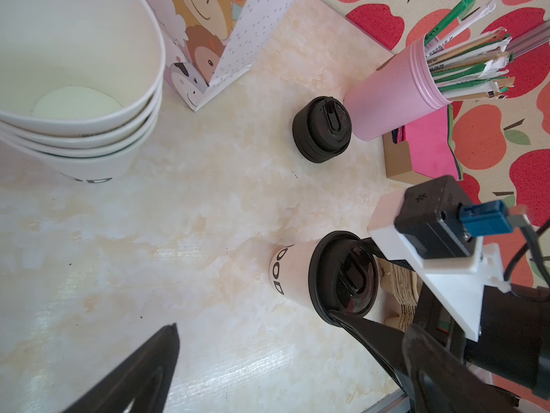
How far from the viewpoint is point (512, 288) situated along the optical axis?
0.151 metres

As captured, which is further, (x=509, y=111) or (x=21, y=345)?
(x=509, y=111)

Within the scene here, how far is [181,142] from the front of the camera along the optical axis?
28.1 centimetres

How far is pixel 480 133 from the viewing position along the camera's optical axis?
668 millimetres

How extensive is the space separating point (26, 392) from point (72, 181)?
15.9 centimetres

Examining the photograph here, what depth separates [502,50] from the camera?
0.319 m

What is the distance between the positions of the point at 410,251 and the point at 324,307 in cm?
11.0

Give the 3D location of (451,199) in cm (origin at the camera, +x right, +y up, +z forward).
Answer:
(8.9, 0.3, 11.2)

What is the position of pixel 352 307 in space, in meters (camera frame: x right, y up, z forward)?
(0.071, -0.086, 0.210)

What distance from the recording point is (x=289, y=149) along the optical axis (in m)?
0.361

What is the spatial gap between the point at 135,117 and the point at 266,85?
0.267 metres

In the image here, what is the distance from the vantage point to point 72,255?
0.219 metres

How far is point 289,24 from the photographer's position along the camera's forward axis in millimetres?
401

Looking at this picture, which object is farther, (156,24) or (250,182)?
(250,182)

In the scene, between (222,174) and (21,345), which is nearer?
(21,345)

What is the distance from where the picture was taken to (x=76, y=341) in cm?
21.3

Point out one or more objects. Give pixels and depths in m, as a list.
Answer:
- cup [292,275]: 0.253 m

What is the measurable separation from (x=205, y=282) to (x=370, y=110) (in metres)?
0.370
